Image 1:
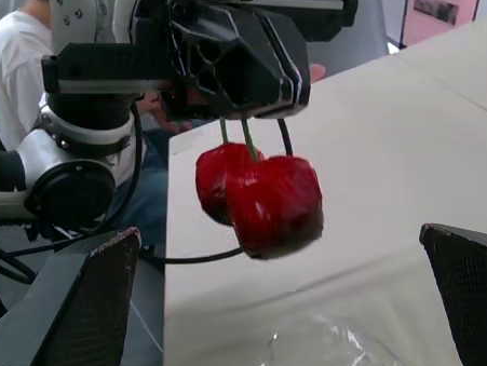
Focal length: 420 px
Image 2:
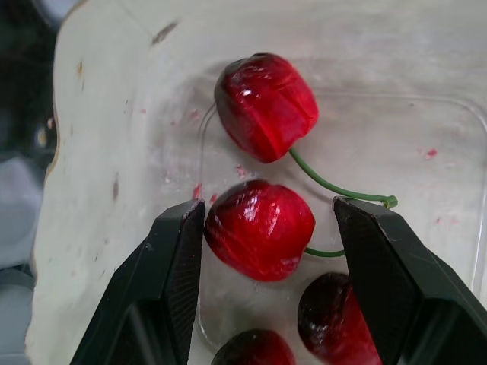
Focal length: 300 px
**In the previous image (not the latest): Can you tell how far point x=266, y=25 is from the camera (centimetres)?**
Around 10.9 centimetres.

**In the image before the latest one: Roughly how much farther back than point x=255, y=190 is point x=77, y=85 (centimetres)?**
Point x=77, y=85 is 6.4 centimetres farther back.

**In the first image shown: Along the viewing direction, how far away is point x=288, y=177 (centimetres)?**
Estimated at 10.2 centimetres.

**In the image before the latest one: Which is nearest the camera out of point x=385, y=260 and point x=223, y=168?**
It looks like point x=223, y=168 is nearer.

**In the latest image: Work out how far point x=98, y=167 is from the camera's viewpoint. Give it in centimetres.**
I'd say 11.1 centimetres.

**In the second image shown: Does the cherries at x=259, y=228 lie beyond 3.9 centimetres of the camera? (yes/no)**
Yes

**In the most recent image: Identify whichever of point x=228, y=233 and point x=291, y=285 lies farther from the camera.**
Point x=291, y=285, I'd say.

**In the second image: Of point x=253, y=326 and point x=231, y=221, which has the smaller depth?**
Point x=231, y=221 is nearer the lens.

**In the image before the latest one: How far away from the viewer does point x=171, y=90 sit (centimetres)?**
Roughly 16.9 centimetres from the viewpoint.

